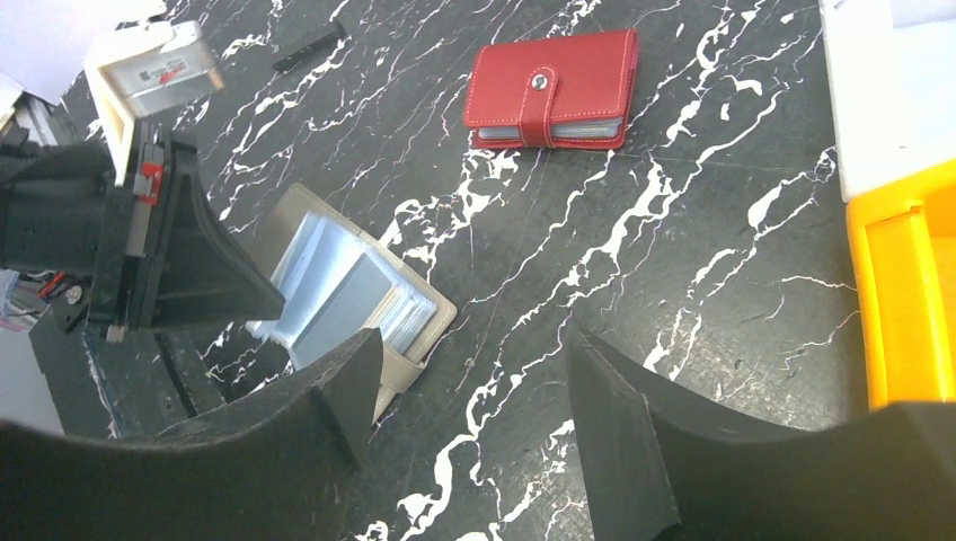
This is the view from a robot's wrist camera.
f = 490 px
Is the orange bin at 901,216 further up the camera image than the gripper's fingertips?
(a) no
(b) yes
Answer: b
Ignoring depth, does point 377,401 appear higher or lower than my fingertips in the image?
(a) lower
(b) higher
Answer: a
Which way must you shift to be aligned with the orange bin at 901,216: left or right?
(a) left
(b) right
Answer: b
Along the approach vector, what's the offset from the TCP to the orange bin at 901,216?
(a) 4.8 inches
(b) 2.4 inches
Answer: b
